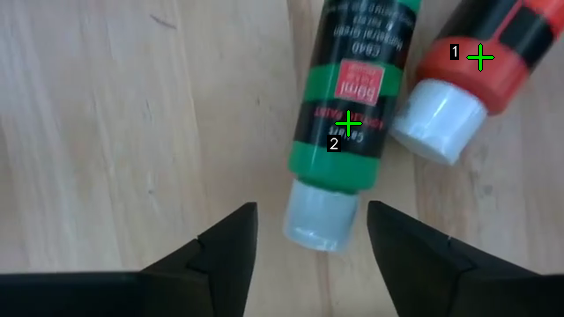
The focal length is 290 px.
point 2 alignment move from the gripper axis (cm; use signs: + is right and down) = +1.1, -3.5
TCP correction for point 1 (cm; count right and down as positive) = +5.3, -5.6
